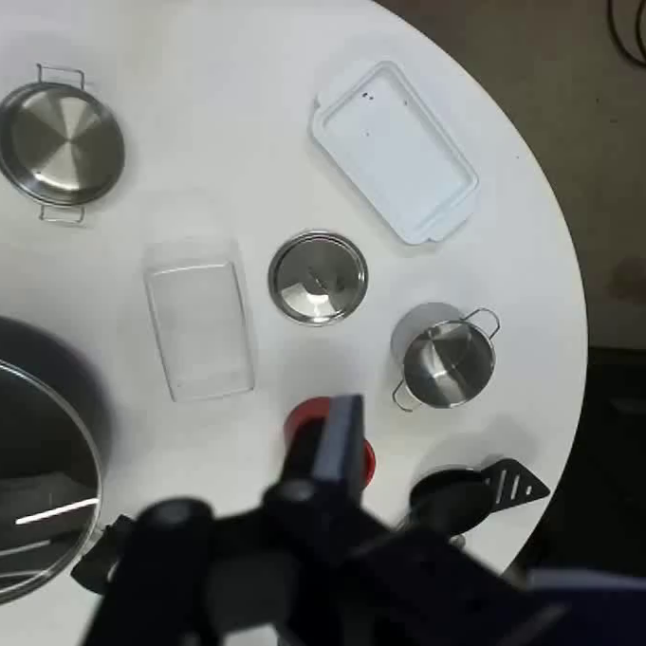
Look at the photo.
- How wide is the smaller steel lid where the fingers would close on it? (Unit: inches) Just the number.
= 3.8
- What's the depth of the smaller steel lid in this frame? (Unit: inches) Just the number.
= 26.5
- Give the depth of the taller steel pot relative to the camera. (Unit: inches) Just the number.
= 26.3
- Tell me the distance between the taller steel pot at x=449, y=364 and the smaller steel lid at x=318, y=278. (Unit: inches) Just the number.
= 6.0
